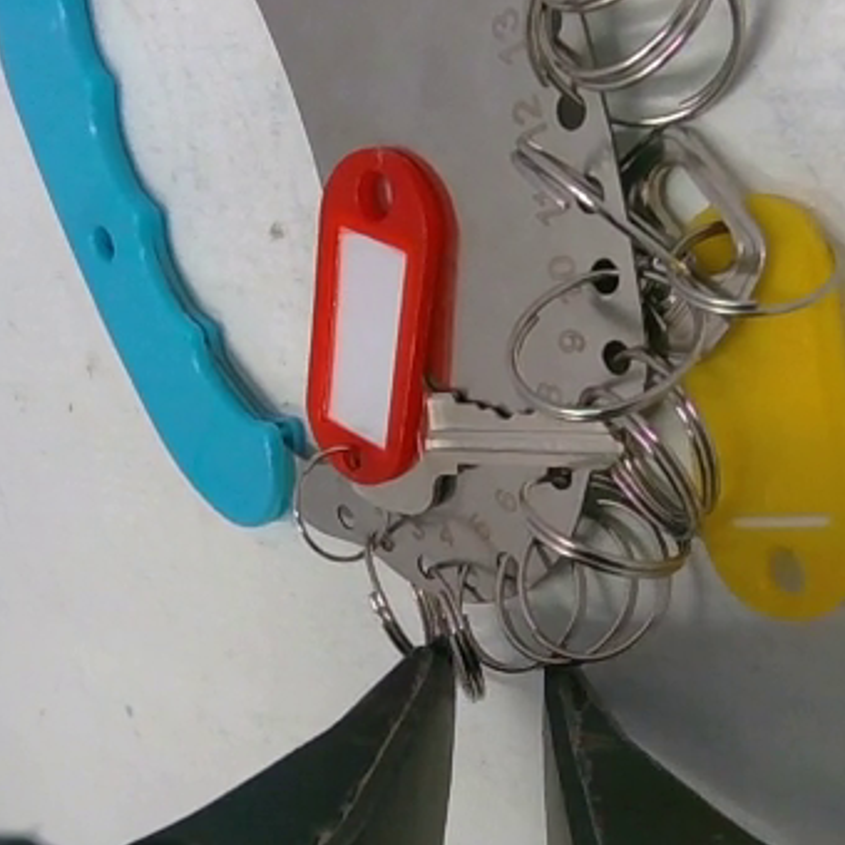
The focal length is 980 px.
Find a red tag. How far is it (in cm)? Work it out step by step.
Pixel: (386, 242)
Edge pixels: (371, 484), (394, 149)
Size in pixels = √((394 - 371)² + (484 - 149)²) = 336 px
Actual size ≈ 4.4 cm
Depth = focal length × actual size / size in pixels = 980 × 4.4 / 336 = 12.8 cm
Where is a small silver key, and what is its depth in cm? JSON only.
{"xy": [468, 438], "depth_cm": 13.0}
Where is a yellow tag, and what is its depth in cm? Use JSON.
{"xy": [789, 525], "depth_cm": 11.7}
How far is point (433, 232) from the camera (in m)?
0.12
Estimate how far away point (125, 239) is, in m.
0.17
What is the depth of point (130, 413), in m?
0.20
